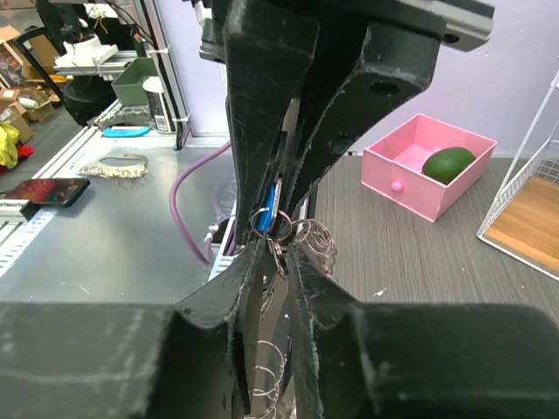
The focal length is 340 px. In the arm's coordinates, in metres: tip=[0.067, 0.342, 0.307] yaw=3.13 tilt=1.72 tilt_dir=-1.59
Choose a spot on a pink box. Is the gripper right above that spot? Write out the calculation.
Pink box: at (393, 161)
Going straight down, the gripper lands at: (274, 250)
Offset right in the image ≈ 0.167 m
Offset up in the image ≈ 0.355 m
Image right, in the arm's axes = (cos(yaw), sin(yaw)) = (cos(3.13), sin(3.13)) = (-1.000, 0.012)
Image up, in the arm's axes = (-sin(yaw), cos(yaw)) = (-0.012, -1.000)
Move = offset right × image right + offset up × image up = 0.167 × (-1.000, 0.012) + 0.355 × (-0.012, -1.000) = (-0.171, -0.353) m
Target = tip + move = (0.067, 0.342) + (-0.171, -0.353) = (-0.104, -0.011) m
Length of the move = √((-0.171)² + (-0.353)²) = 0.392 m
Lined up (within 0.02 m)? 0.392 ≥ 0.02, so no
